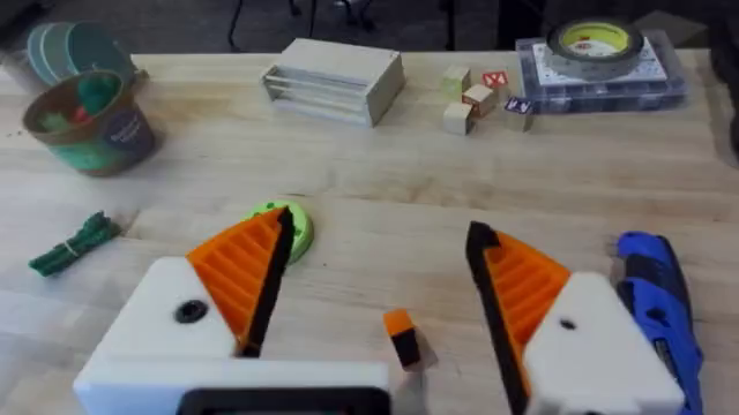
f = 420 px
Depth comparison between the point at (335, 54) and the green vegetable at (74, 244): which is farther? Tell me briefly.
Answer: The point at (335, 54), I'd say.
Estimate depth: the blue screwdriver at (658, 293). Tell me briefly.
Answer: Looks like 0.349 m.
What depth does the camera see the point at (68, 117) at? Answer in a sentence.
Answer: It's 0.610 m away.
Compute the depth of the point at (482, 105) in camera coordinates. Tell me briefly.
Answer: 0.552 m or so.
